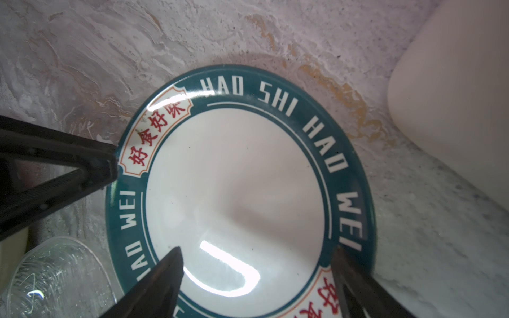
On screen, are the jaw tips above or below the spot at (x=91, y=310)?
Above.
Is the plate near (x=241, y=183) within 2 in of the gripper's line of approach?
Yes.
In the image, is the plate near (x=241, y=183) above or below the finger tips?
Above.
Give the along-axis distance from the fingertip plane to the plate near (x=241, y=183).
About 0.037 m.
